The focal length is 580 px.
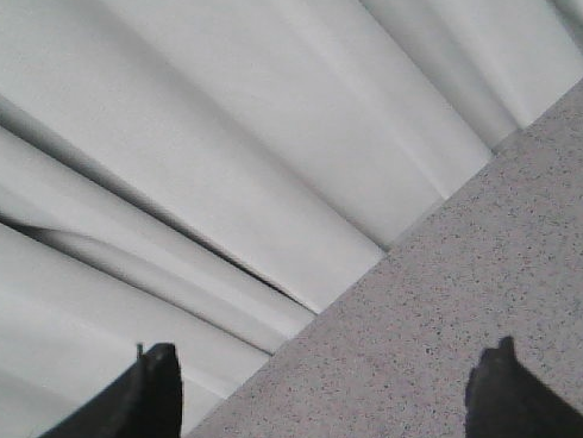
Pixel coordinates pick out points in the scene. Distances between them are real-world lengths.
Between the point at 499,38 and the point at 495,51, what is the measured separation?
12 millimetres

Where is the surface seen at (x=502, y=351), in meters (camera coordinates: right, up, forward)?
(0.039, -0.025, 0.107)

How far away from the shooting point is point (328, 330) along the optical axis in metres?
0.642

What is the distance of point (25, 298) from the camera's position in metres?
0.543

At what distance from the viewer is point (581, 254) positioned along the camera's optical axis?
0.496 m

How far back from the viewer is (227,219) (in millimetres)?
556

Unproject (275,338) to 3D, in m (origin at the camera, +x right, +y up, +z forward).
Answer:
(-0.018, -0.137, 0.673)

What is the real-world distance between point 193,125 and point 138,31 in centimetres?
8.5

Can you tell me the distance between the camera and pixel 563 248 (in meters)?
0.510

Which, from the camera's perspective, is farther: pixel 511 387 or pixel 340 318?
pixel 340 318

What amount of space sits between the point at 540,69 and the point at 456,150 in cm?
11.4

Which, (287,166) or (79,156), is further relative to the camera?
(287,166)

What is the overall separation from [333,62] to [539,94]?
0.241 metres

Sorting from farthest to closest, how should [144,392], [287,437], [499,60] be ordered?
1. [287,437]
2. [499,60]
3. [144,392]

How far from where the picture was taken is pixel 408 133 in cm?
55.8

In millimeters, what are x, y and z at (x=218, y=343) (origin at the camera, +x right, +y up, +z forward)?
(-79, -135, 643)

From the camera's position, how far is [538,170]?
574 mm

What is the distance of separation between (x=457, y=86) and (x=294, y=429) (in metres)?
0.384

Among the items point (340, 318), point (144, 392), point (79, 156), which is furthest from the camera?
point (340, 318)

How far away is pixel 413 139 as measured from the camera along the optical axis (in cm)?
56.5

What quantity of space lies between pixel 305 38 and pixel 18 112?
23.1 centimetres

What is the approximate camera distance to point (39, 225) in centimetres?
52.7

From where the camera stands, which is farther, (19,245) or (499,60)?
(499,60)
